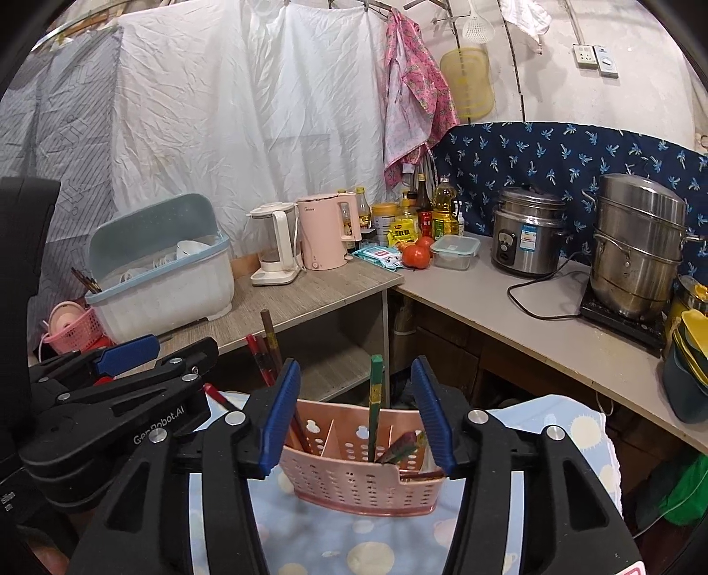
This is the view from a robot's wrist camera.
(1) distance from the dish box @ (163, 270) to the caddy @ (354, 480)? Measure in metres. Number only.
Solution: 0.545
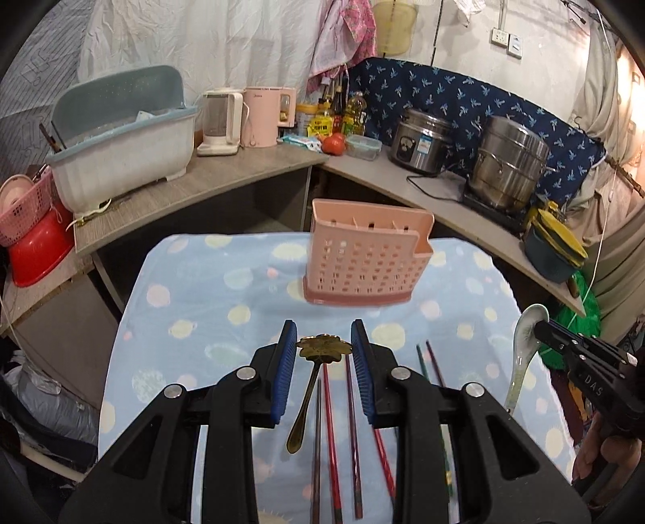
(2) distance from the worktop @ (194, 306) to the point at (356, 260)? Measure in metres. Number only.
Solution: 0.252
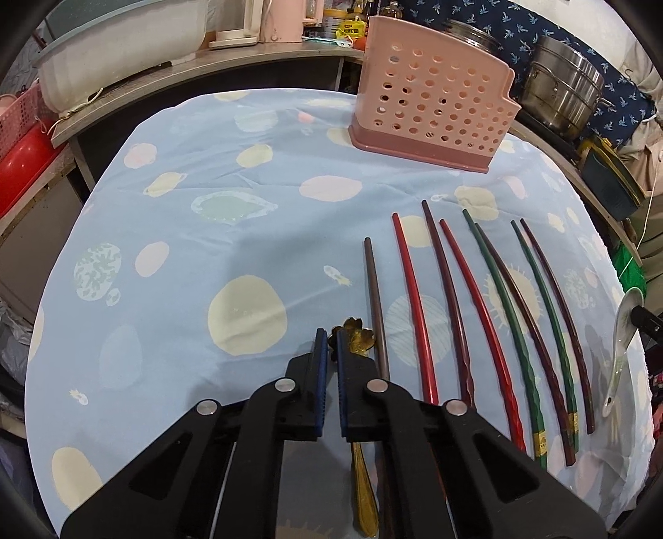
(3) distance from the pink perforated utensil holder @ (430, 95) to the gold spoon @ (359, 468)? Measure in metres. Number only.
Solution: 0.295
